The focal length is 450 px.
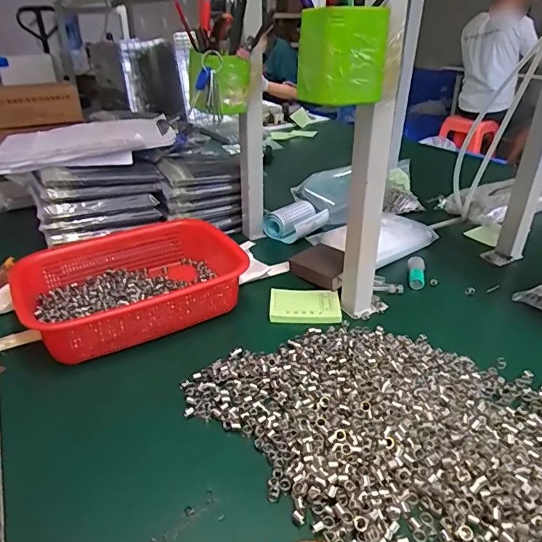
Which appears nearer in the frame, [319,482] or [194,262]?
[319,482]

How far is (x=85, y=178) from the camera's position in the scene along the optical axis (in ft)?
2.378

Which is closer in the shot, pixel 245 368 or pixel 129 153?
pixel 245 368

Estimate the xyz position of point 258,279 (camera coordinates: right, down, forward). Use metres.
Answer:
(-0.020, 0.014, 0.705)

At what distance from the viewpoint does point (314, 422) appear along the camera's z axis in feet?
1.436

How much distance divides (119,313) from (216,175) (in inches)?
15.28

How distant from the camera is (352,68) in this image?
1.427 ft

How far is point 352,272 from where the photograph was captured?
2.018ft

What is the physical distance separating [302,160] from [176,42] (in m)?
0.686

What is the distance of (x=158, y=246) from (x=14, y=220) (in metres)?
0.553

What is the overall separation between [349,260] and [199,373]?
0.832 ft

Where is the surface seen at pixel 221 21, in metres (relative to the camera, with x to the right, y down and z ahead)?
(-0.070, -0.354, 0.645)

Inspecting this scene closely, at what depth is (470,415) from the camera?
448mm

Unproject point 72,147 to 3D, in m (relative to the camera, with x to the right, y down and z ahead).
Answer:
(-0.331, -0.206, 0.746)

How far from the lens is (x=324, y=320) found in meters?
0.604

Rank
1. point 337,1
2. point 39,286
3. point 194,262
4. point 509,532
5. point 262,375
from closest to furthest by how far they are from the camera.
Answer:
point 509,532
point 337,1
point 262,375
point 39,286
point 194,262

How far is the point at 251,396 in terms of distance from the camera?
1.565 ft

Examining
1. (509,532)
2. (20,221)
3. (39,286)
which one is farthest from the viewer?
(20,221)

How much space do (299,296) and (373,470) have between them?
0.961ft

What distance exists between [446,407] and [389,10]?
38.2 cm

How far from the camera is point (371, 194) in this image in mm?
539

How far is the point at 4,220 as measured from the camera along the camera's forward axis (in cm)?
104.0
